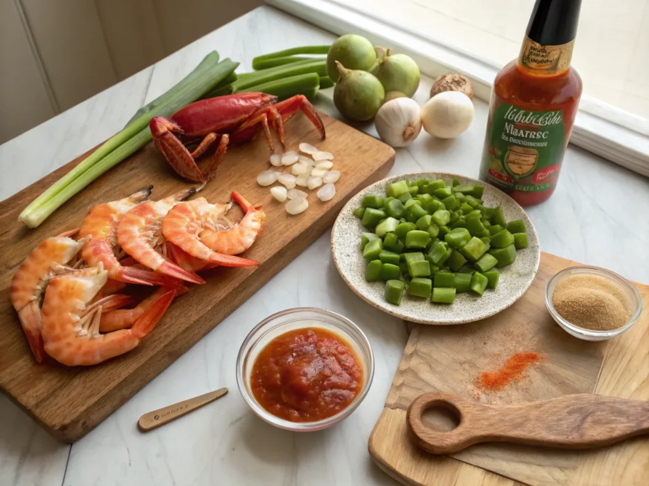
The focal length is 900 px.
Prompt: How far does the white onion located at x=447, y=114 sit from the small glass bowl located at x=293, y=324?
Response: 296 millimetres

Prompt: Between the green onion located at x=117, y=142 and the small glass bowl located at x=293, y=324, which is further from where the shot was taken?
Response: The green onion, by depth.

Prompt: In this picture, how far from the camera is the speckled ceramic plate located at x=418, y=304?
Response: I'd estimate 733 millimetres.

